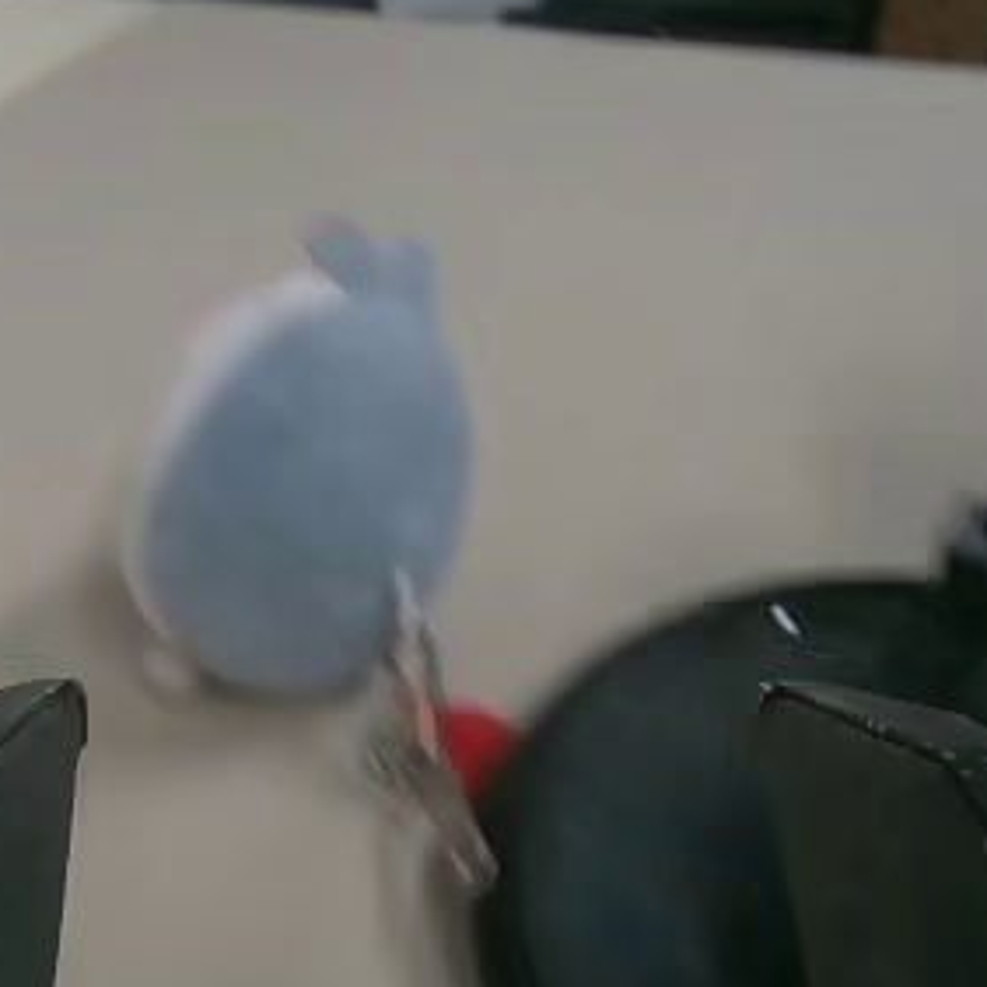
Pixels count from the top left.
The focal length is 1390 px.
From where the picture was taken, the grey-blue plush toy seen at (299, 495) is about 27 centimetres away.
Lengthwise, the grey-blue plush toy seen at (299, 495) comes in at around 10 centimetres.
